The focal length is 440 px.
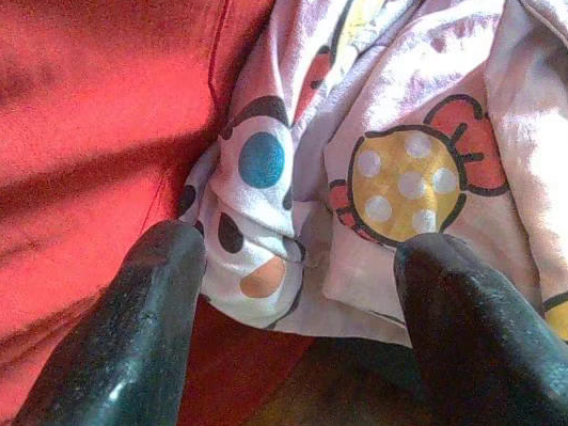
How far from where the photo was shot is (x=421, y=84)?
0.238 metres

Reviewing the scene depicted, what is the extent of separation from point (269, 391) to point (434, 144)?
451 mm

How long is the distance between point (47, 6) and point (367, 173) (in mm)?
166

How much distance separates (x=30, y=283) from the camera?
16.6 centimetres

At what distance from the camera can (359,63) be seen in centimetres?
25.4

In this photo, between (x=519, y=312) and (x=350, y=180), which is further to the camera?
(x=350, y=180)

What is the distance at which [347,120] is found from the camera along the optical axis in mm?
244

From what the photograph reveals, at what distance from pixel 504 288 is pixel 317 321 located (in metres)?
0.231

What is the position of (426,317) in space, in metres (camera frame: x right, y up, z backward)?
(0.028, -0.021, -0.085)

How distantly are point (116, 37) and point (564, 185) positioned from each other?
20.7 cm

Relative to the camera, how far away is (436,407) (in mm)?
80

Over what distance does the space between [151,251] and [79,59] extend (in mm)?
90

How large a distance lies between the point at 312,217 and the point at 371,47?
0.351 ft

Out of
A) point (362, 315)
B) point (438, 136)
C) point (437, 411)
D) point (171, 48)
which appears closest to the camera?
point (437, 411)

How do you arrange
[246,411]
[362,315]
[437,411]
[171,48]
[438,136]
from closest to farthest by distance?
1. [437,411]
2. [171,48]
3. [438,136]
4. [362,315]
5. [246,411]

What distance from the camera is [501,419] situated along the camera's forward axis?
61mm

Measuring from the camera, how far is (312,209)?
0.253 m

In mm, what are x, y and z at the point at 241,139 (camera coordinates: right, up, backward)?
(-23, 38, -225)

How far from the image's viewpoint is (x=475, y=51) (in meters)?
0.252

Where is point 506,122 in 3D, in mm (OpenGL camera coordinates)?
(110, 45, -215)

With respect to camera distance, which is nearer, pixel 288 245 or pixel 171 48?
pixel 171 48

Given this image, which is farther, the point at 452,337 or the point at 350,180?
the point at 350,180

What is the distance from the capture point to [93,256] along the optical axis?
0.194 m
